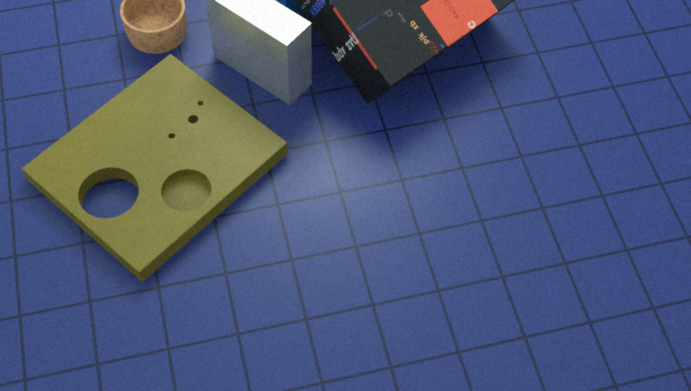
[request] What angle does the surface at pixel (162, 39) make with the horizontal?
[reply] 88 degrees.
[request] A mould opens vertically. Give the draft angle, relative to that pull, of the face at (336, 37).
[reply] 0 degrees.
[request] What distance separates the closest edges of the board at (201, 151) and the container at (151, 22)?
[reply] 13 mm.
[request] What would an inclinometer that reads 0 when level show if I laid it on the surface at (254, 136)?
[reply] 0 degrees.
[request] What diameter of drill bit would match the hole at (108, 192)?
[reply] 42 mm.
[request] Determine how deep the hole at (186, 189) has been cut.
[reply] 8 mm.
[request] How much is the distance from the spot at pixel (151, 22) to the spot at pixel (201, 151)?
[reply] 140 mm.
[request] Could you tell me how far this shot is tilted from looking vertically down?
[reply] 32 degrees.
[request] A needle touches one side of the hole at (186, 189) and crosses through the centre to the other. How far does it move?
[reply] 35 mm.
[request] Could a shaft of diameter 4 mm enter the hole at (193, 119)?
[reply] Yes.
